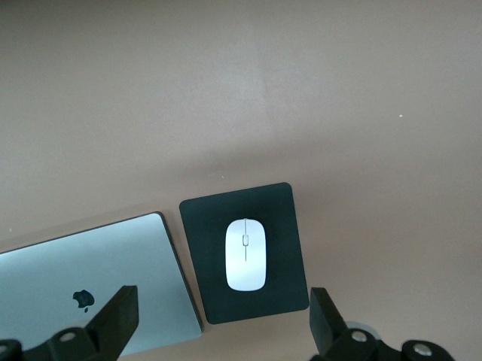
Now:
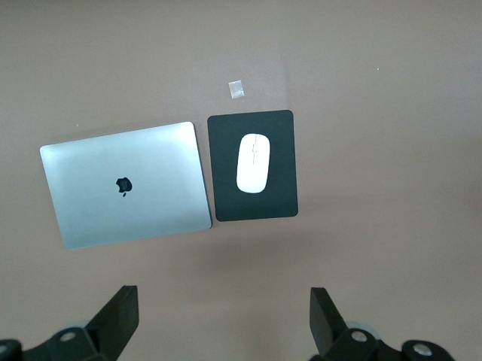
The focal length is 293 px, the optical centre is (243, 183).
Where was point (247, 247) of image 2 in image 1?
[250, 350]
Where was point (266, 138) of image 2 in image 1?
[259, 223]
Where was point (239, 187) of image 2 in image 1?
[230, 286]
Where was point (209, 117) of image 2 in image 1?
[181, 202]
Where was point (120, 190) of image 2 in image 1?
[80, 305]
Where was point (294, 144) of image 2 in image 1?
[296, 225]
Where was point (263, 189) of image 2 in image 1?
[262, 285]
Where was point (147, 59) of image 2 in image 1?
[87, 137]
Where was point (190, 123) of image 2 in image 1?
[157, 215]
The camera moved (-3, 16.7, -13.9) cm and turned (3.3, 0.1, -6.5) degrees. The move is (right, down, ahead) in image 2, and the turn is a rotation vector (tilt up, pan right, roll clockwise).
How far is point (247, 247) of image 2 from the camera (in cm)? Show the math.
Same point in image 1: (250, 350)
Lens distortion: small
With the camera's turn undone = (250, 350) rotated by (-3.3, -0.1, 6.5) degrees = (229, 373)
Shift in y = 373 − 247 = 126 px
Pixels from centre = 373 − 183 = 190 px
Depth = (focal length × move down − pixels from centre × move ahead) / shift = (293 × 16.7 − 190 × (-13.9)) / 126 = (4893.1 − (-2641)) / 126 = 7534.1 / 126 = 59.8 cm
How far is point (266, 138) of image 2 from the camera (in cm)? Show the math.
Same point in image 1: (259, 223)
Lens distortion: small
With the camera's turn undone = (259, 223) rotated by (-3.3, -0.1, 6.5) degrees = (253, 242)
Shift in y = 242 − 138 = 104 px
Pixels from centre = 242 − 183 = 59 px
Depth = (focal length × move down − pixels from centre × move ahead) / shift = (293 × 16.7 − 59 × (-13.9)) / 104 = (4893.1 − (-820.1)) / 104 = 5713.2 / 104 = 54.9 cm
